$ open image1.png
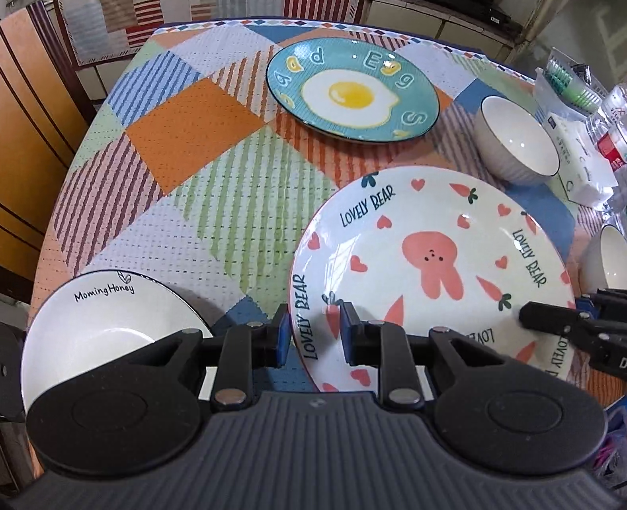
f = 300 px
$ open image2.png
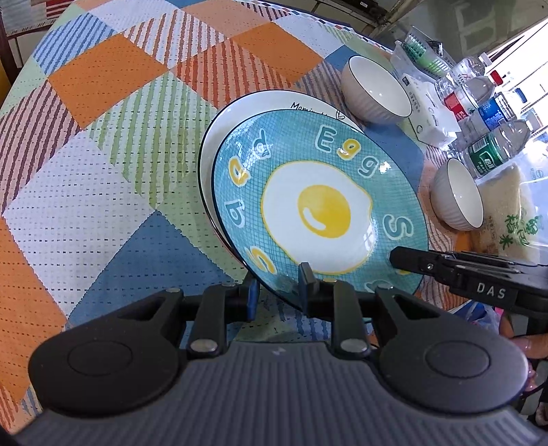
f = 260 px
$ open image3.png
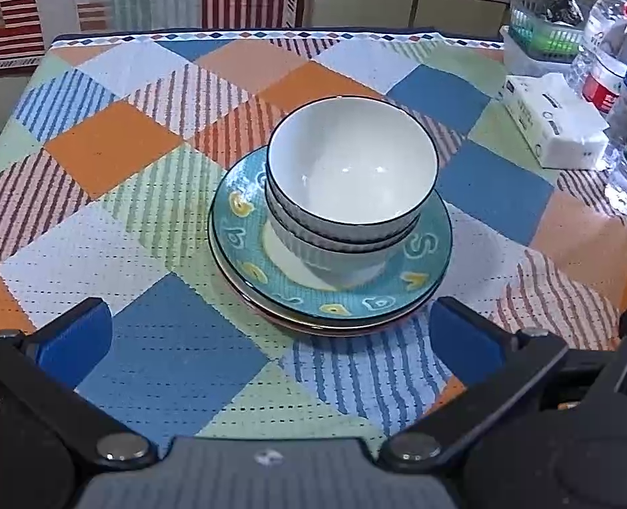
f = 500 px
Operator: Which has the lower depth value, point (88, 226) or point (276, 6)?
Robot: Point (88, 226).
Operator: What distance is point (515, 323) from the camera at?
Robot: 41.0 cm.
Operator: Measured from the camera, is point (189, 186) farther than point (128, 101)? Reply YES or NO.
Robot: NO.
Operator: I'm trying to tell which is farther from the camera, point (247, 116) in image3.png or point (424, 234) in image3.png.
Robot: Point (247, 116) in image3.png.
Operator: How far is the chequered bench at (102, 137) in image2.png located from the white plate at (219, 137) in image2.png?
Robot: 12.4 cm.
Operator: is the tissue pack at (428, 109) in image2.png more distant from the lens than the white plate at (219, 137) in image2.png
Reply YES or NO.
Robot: YES.
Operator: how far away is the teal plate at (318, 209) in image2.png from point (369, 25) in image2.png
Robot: 144.7 cm.
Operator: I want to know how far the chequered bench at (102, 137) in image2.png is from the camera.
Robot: 19.7 cm.
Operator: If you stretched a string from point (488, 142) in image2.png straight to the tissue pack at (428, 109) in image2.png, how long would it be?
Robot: 13.0 cm.
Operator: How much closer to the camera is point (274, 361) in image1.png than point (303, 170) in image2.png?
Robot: 11.2 cm.
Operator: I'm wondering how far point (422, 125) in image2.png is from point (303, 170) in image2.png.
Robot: 31.6 cm.
